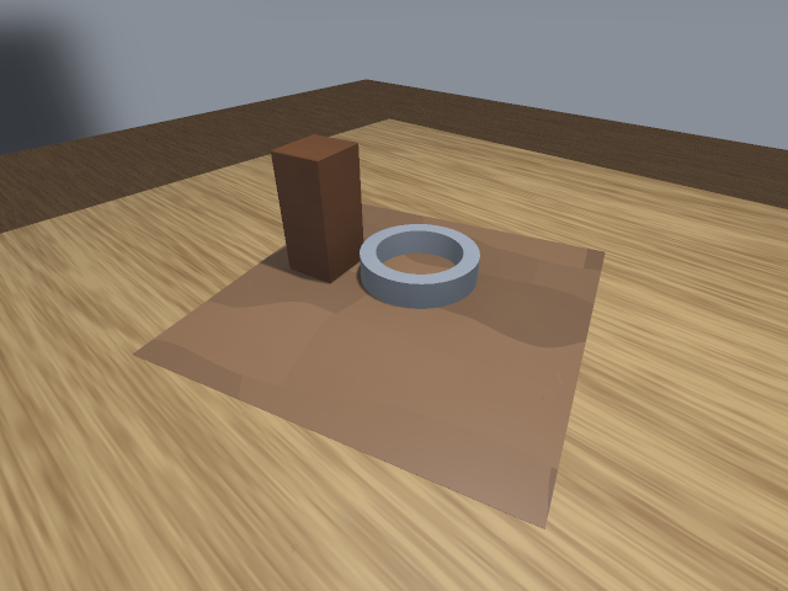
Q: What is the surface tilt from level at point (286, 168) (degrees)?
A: 90
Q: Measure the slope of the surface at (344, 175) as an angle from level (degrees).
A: 90
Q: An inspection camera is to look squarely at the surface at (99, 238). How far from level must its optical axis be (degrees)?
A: 90
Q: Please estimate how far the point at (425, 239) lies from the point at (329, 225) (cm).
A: 10.2
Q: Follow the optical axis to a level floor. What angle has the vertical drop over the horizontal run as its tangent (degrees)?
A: 35
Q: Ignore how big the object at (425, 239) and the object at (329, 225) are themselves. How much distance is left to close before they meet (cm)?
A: 0.6
